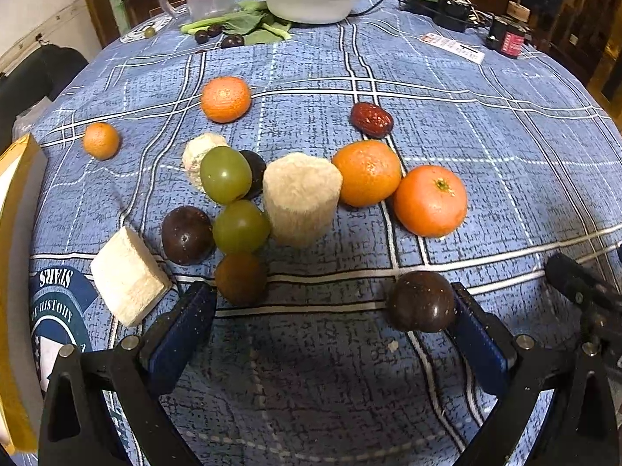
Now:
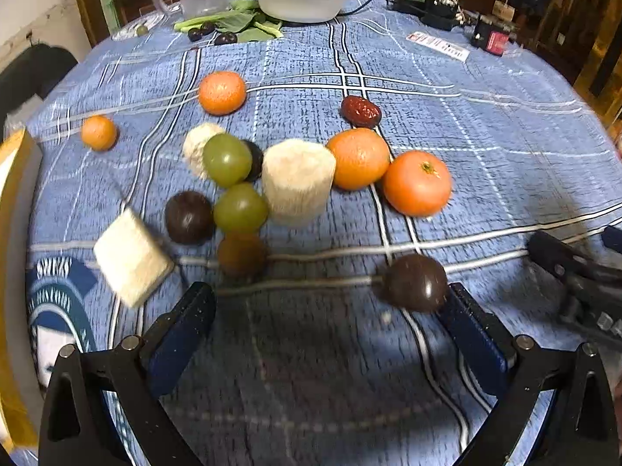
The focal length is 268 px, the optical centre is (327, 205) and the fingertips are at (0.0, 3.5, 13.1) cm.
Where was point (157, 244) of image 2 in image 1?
[155, 260]
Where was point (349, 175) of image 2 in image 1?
[357, 191]
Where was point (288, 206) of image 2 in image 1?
[290, 227]
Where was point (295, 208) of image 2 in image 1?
[298, 229]
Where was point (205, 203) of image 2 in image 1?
[204, 219]
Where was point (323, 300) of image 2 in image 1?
[325, 325]
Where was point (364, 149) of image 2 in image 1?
[373, 164]
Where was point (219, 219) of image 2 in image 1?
[218, 238]
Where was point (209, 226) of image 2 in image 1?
[208, 244]
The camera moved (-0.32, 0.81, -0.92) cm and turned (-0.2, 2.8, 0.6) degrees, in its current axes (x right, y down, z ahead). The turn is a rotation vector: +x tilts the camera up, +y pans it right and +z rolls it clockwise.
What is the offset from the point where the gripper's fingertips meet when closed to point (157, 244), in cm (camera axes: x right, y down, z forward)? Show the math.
In image 1: (155, 260)
Lens distortion: too large to triangulate
Depth by eye: about 12.1 cm
Right of the camera: about -9.1 cm
Down from the camera: about 2.0 cm
Offset = (right, down, depth) - fingertips = (-9.1, 2.0, 12.1) - (0.0, 3.5, 13.1) = (-9.1, -1.5, -1.0) cm
Between the fingers? no
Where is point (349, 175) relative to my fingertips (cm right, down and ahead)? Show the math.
In image 1: (357, 191)
Lens distortion: small
Corrected for the turn = (357, 191) rotated by (0.2, -2.8, -0.6) degrees = (344, 190)
Disparity in y = 190 - 175 = 15 px
Pixels from centre = 190 - 205 = -15 px
Depth = (focal length * move down - pixels from centre * move ahead) / disparity = (268 * 0.81 - (-15) * (-0.92)) / 15 = (217.08 - 13.8) / 15 = 203.28 / 15 = 13.6 cm
Right of the camera = (x - centre x) * depth / focal length = (349 - 327) * 13.6 / 268 = 1.1 cm
Down from the camera = (y - centre y) * depth / focal length = (175 - 205) * 13.6 / 268 = -1.5 cm
Offset = (right, down, depth) - fingertips = (1.1, -1.5, 13.6) - (0.0, 3.5, 13.1) = (1.1, -5.0, 0.5) cm
Between the fingers? no
